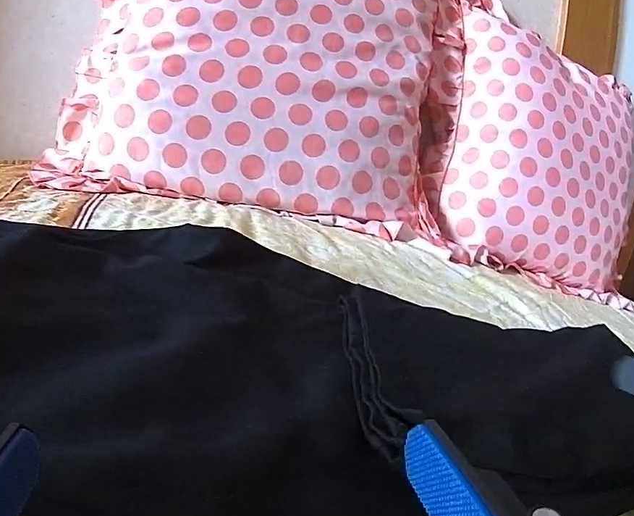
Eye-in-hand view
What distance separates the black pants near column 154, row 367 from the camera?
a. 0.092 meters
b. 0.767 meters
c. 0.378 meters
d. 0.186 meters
d
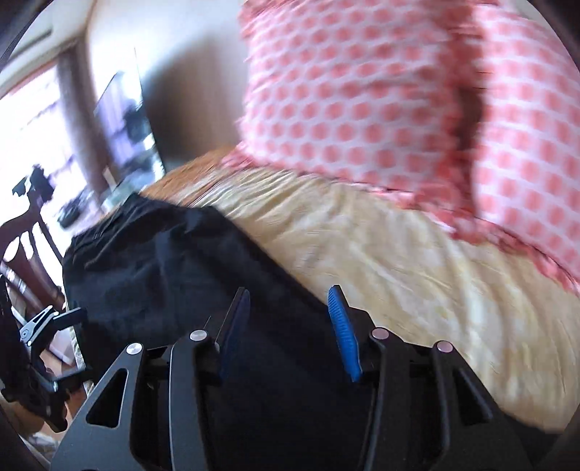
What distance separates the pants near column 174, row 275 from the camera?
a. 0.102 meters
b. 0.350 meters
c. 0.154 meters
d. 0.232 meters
d
